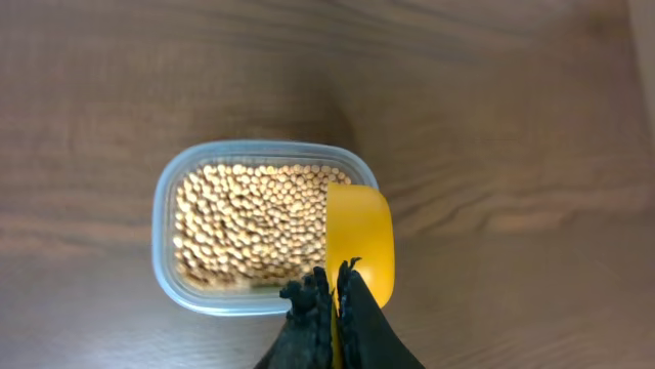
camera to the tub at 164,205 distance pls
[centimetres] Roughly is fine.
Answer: 22 cm or so.
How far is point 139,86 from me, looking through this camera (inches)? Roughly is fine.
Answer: Looks like 12 in.
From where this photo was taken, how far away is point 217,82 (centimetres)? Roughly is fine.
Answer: The camera is 31 cm from point 217,82.
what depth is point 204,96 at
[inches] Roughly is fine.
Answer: It's about 12 in away.
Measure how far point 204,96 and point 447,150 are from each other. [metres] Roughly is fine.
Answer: It's about 0.26 m.
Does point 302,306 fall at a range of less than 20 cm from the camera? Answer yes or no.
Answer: Yes
